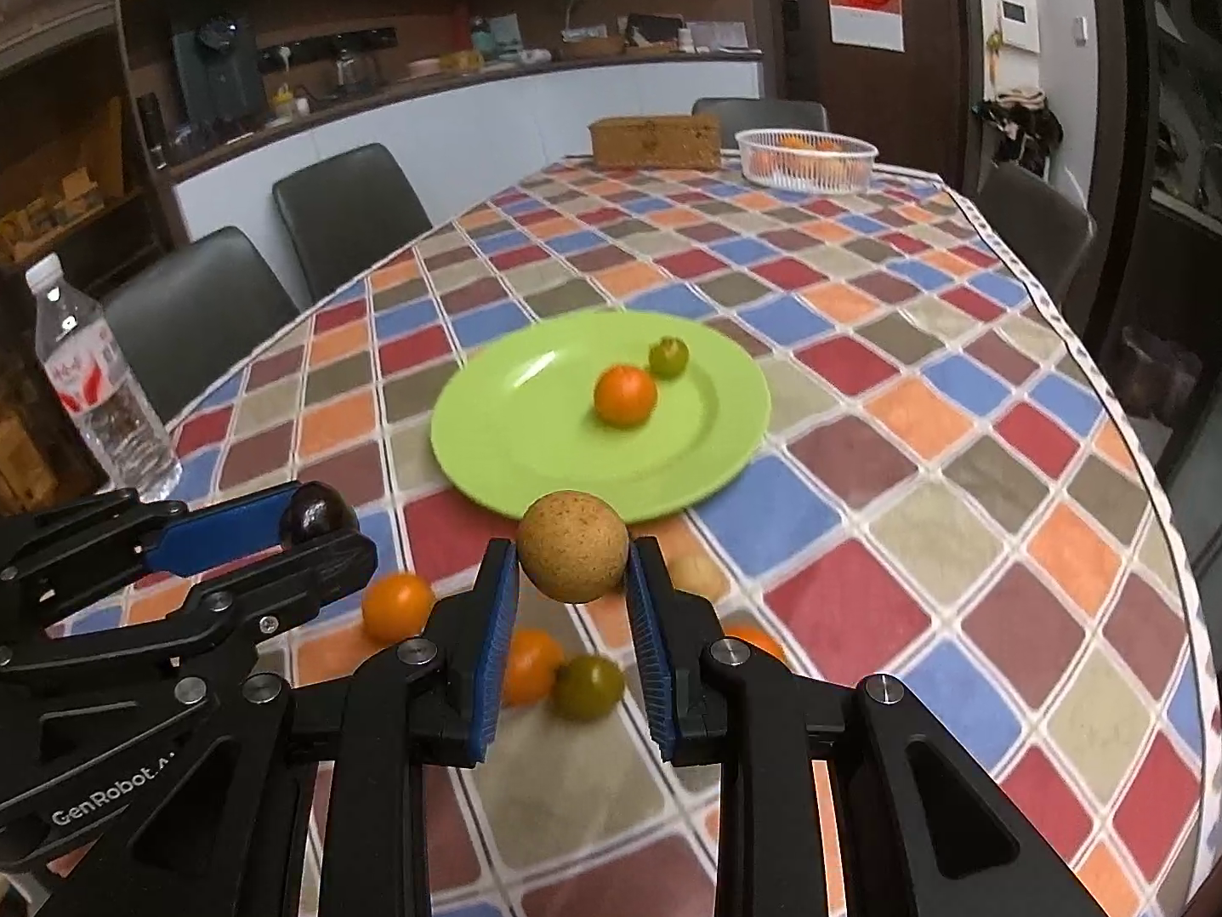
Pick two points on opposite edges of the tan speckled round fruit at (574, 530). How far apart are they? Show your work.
Actual size ≈ 2.6 cm
Opposite edges: (560, 602), (582, 492)
Size in pixels = √((582 - 560)² + (602 - 492)²) = 112 px
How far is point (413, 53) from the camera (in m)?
1.723
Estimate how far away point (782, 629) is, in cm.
21.1
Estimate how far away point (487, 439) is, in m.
0.335
